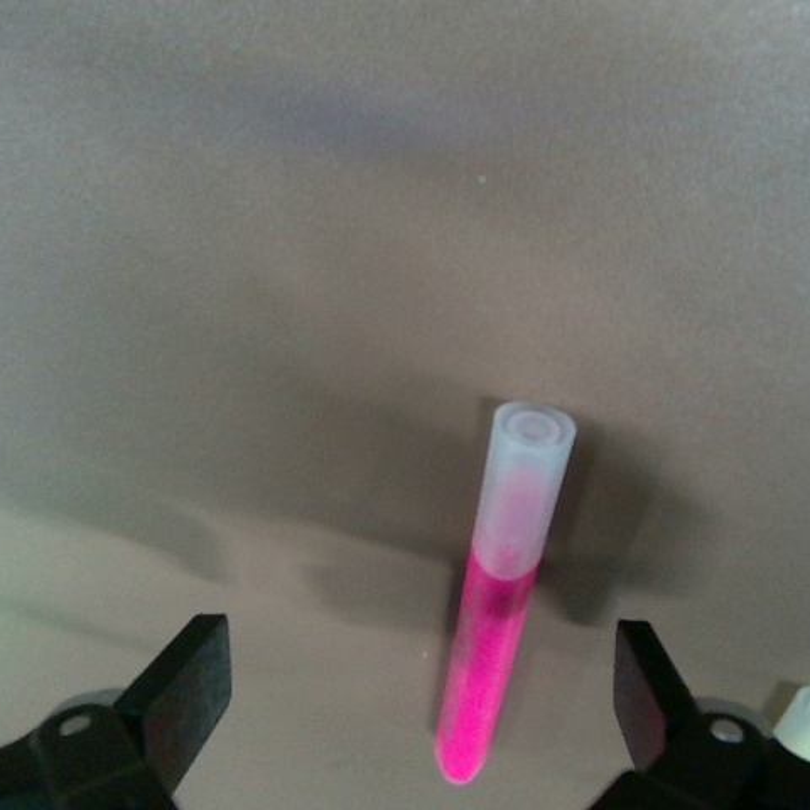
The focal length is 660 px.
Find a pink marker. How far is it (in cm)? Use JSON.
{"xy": [502, 599], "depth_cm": 14.4}
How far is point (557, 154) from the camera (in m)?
0.100
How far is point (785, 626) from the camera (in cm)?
15.3
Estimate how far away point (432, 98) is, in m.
0.098
